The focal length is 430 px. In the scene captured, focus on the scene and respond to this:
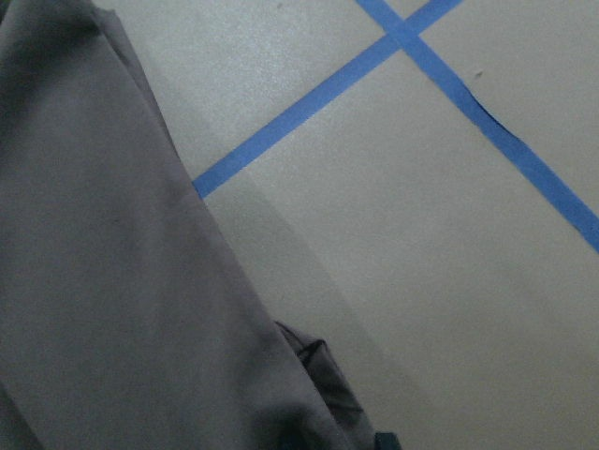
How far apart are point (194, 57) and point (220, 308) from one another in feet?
0.407

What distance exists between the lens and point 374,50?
0.201m

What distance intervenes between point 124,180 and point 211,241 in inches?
1.97

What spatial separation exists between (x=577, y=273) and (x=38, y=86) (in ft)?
0.828

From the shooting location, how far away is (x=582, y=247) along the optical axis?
171mm

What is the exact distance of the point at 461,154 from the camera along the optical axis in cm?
18.5

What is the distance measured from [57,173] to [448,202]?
7.00 inches

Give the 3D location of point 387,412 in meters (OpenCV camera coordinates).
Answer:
(0.033, 0.073, 0.168)

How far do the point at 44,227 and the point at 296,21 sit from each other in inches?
6.04

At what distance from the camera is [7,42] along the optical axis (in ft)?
0.664

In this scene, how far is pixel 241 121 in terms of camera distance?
203mm

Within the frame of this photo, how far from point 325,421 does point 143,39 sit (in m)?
0.199

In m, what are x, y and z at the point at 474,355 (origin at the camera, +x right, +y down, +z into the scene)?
(0.067, 0.051, 0.168)

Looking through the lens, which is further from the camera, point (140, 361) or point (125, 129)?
point (125, 129)

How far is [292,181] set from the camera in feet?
0.634

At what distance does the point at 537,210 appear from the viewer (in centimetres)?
17.6

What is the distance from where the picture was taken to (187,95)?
210 millimetres

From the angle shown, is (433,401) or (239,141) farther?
(239,141)

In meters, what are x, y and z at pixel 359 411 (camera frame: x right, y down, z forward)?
(0.023, 0.072, 0.167)

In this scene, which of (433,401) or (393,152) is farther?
(393,152)

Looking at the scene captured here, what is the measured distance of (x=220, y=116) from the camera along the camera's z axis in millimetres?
205
